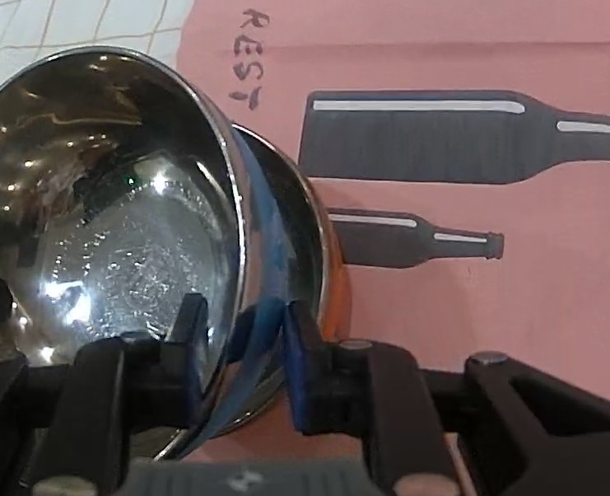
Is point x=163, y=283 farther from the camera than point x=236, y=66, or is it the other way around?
point x=236, y=66

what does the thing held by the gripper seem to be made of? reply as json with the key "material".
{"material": "metal"}

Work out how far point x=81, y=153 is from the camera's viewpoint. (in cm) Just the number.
18.2

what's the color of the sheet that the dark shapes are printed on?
pink

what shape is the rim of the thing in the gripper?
its rim is round.

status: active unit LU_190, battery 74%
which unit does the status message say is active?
unit LU_190

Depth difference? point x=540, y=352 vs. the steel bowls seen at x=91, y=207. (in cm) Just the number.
4.9

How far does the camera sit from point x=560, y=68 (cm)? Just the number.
25.3

